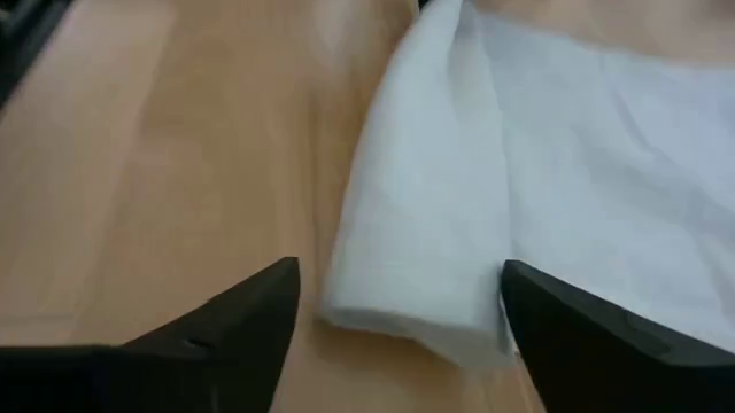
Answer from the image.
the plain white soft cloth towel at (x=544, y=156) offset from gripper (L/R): Right 7.6cm.
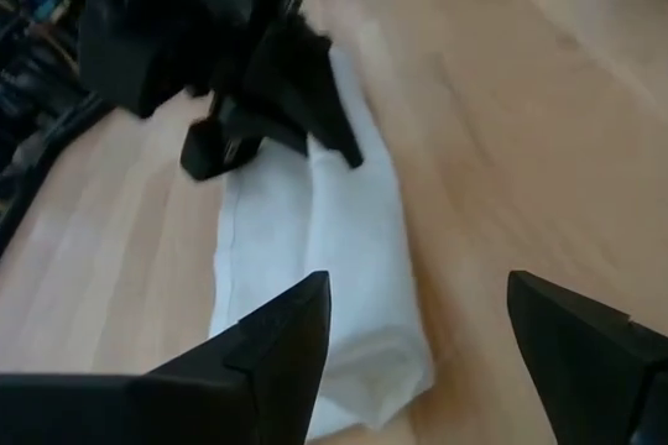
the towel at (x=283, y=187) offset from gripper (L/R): Left 8.1cm.
